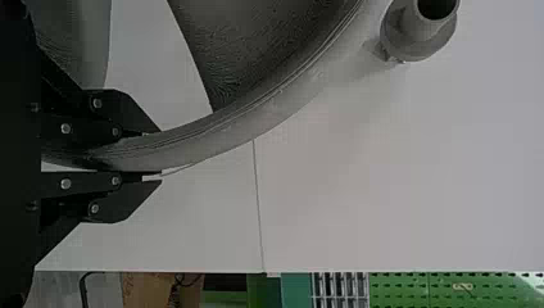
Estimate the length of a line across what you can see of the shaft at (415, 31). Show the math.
Physical span ≈ 6.8 cm
Edges: (380, 31), (453, 31)
Span in pixels = 453 − 380 = 73 px
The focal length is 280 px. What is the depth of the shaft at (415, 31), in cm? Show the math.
Depth = focal length × physical span / span in pixels = 280 × 6.8 / 73 = 26.1 cm
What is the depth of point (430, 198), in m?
0.356
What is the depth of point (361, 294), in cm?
108.1
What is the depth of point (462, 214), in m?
0.350
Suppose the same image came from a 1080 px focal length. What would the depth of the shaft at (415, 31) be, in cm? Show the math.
Depth = focal length × physical span / span in pixels = 1080 × 6.8 / 73 = 100.6 cm
